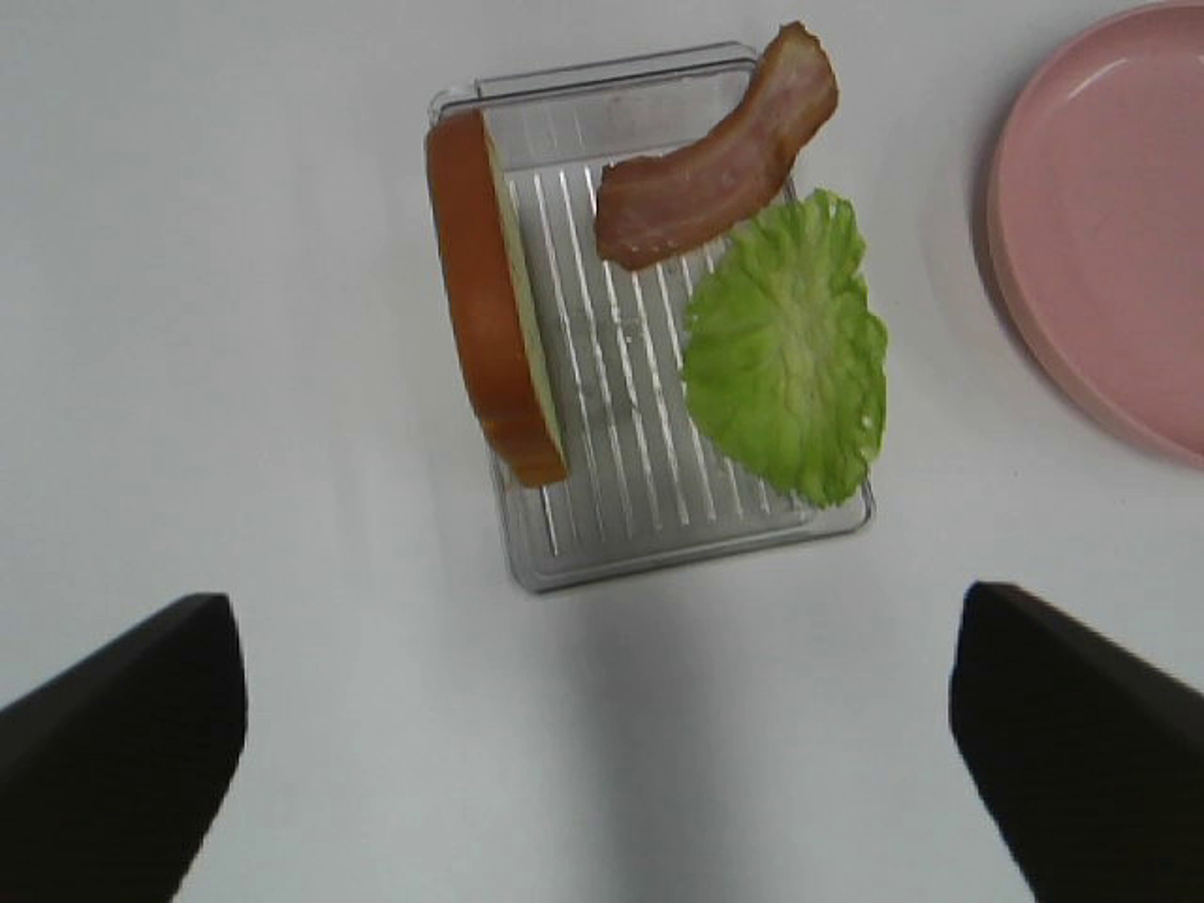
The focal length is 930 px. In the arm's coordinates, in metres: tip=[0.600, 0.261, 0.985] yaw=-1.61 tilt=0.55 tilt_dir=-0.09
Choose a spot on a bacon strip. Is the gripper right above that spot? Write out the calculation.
Bacon strip: at (663, 205)
Spot straight below the gripper: (561, 606)
Gap right in the image ~ 0.039 m
Gap up in the image ~ 0.169 m
Image right, in the arm's axes = (cos(yaw), sin(yaw)) = (cos(-1.61), sin(-1.61)) = (-0.039, -0.999)
Image up, in the arm's axes = (-sin(yaw), cos(yaw)) = (0.999, -0.039)
Move = gap right * image right + gap up * image up = 0.039 * (-0.039, -0.999) + 0.169 * (0.999, -0.039) = (0.167, -0.046) m
Target = tip + move = (0.600, 0.261) + (0.167, -0.046) = (0.767, 0.215) m
Length of the move = sqrt(0.167**2 + (-0.046)**2) = 0.173 m
Lined up (within 0.02 m)? 0.173 >= 0.02, so no
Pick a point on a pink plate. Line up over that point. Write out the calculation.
Pink plate: at (1097, 177)
Spot straight below the gripper: (561, 606)
Gap right in the image ~ 0.232 m
Gap up in the image ~ 0.189 m
Image right, in the arm's axes = (cos(yaw), sin(yaw)) = (cos(-1.61), sin(-1.61)) = (-0.039, -0.999)
Image up, in the arm's axes = (-sin(yaw), cos(yaw)) = (0.999, -0.039)
Move = gap right * image right + gap up * image up = 0.232 * (-0.039, -0.999) + 0.189 * (0.999, -0.039) = (0.180, -0.239) m
Target = tip + move = (0.600, 0.261) + (0.180, -0.239) = (0.780, 0.022) m
Length of the move = sqrt(0.180**2 + (-0.239)**2) = 0.299 m
Lined up to begin with (within 0.02 m)? 0.299 >= 0.02, so no
